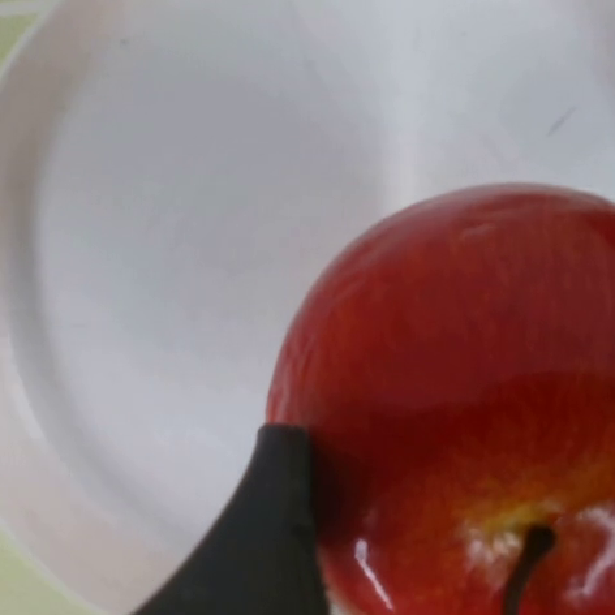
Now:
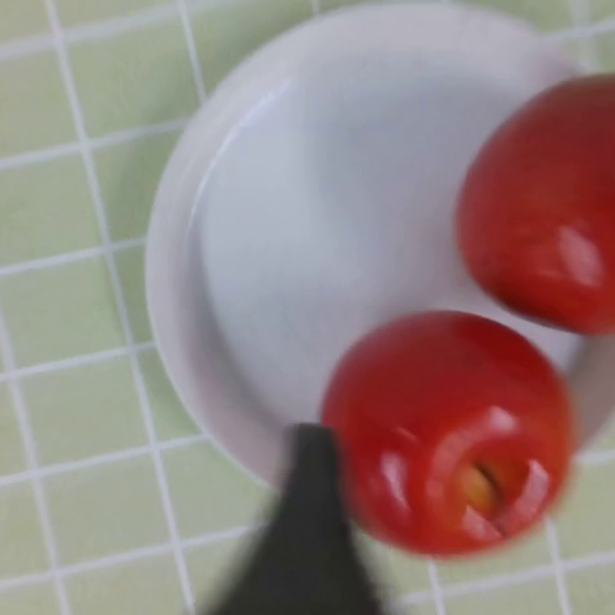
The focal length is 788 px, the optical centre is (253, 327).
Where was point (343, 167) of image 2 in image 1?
[291, 119]
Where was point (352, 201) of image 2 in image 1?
[298, 178]
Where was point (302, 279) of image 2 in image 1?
[203, 294]
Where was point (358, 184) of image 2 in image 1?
[312, 151]
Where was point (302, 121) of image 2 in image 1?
[231, 28]
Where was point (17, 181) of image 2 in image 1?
out of view
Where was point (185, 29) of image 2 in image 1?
out of view
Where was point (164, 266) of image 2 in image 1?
out of view
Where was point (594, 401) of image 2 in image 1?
hidden
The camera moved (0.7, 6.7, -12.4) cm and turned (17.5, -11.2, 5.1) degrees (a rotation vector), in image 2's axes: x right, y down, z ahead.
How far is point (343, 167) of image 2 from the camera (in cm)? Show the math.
Same point in image 1: (291, 119)
Lens distortion: small
With the camera's turn undone = (291, 119) rotated by (-17.5, 11.2, -5.1) degrees = (438, 353)
Shift in y = 353 - 167 = 186 px
Pixels from centre = 353 - 327 = 26 px
Depth = (focal length * move down - pixels from centre * move ahead) / shift = (788 * 6.7 - 26 * (-12.4)) / 186 = (5279.6 - (-322.4)) / 186 = 5602 / 186 = 30.1 cm
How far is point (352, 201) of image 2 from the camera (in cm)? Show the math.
Same point in image 1: (298, 178)
Lens distortion: small
With the camera's turn undone = (298, 178) rotated by (-17.5, 11.2, -5.1) degrees = (453, 410)
Shift in y = 410 - 201 = 209 px
Pixels from centre = 410 - 327 = 83 px
Depth = (focal length * move down - pixels from centre * move ahead) / shift = (788 * 6.7 - 83 * (-12.4)) / 209 = (5279.6 - (-1029.2)) / 209 = 6308.8 / 209 = 30.2 cm
